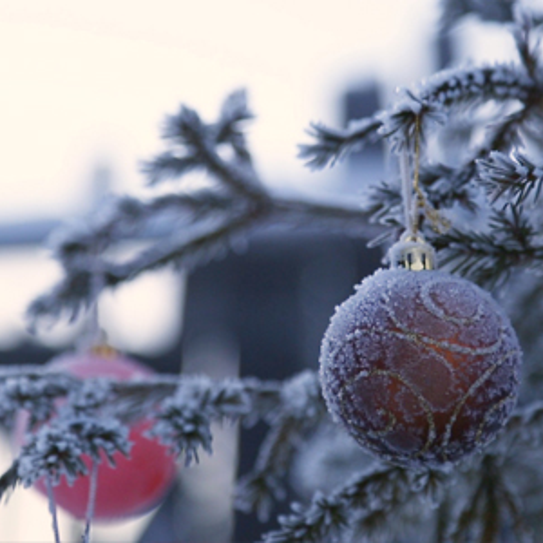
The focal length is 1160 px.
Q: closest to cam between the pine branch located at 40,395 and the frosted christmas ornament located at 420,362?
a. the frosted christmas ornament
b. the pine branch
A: a
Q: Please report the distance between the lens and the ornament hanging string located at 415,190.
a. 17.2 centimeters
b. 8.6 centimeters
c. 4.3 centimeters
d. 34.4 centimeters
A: d
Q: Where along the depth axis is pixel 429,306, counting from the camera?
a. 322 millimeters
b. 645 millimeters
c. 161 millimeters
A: a
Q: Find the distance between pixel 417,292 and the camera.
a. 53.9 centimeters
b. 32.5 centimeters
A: b
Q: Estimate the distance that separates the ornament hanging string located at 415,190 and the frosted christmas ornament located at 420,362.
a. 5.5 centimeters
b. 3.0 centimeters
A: a
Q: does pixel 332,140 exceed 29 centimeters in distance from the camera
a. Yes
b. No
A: a
